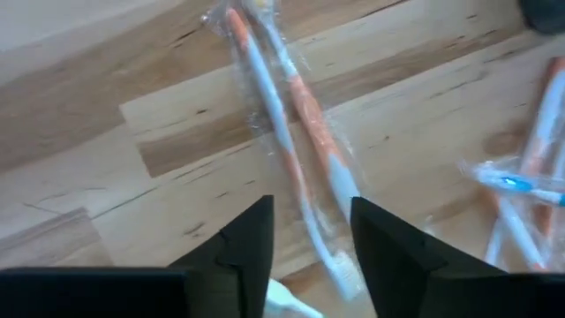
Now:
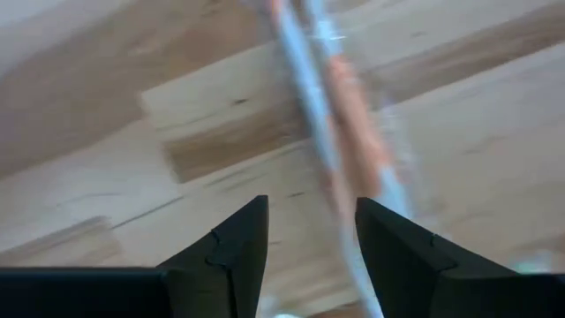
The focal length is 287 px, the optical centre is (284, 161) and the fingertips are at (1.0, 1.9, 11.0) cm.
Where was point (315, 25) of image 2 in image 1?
[274, 51]
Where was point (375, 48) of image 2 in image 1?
[317, 67]
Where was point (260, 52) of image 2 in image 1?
[227, 71]
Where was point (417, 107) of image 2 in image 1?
[348, 109]
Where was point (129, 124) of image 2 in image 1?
[108, 130]
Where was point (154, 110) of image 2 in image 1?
[129, 119]
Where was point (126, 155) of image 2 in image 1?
[105, 155]
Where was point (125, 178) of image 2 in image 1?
[105, 174]
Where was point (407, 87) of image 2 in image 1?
[340, 95]
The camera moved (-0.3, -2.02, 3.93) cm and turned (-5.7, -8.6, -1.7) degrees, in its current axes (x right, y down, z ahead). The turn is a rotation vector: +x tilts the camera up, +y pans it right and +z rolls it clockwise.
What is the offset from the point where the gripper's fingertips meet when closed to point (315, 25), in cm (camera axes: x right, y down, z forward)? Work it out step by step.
In image 1: (274, 51)
Lens distortion: small
Without the rotation = (274, 51) rotated by (5.7, 8.6, 1.7) degrees = (322, 16)
Parallax in y = 16 − 25 = -9 px, too small to triangulate
Depth ≈ 11.8 cm
Right of the camera = (x − centre x) × depth ÷ focal length = (315 − 284) × 11.8 ÷ 287 = 1.3 cm
Down from the camera = (y − centre y) × depth ÷ focal length = (25 − 161) × 11.8 ÷ 287 = -5.6 cm
From the fingertips = (right, down, depth) − fingertips = (1.3, -5.6, 11.8) − (1.0, 1.9, 11.0) = (0.3, -7.5, 0.8) cm
Between the fingers? no
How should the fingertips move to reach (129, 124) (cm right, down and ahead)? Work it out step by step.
In image 1: (108, 130)
Lens distortion: small
Without the rotation = (108, 130) rotated by (5.7, 8.6, 1.7) degrees = (162, 100)
Parallax in x = 162 − 129 = 33 px
Pixels from centre = 162 − 284 = -122 px
Depth = (focal length × move right − pixels from centre × move ahead) ÷ parallax = (287 × (-0.3) − (-122) × 3.93) ÷ 33 = (-86.1 − (-479.46)) ÷ 33 = 393.36 ÷ 33 = 11.9 cm
Right of the camera = (x − centre x) × depth ÷ focal length = (129 − 284) × 11.9 ÷ 287 = -6.4 cm
Down from the camera = (y − centre y) × depth ÷ focal length = (124 − 161) × 11.9 ÷ 287 = -1.5 cm
From the fingertips = (right, down, depth) − fingertips = (-6.4, -1.5, 11.9) − (1.0, 1.9, 11.0) = (-7.4, -3.4, 0.9) cm
Between the fingers? no
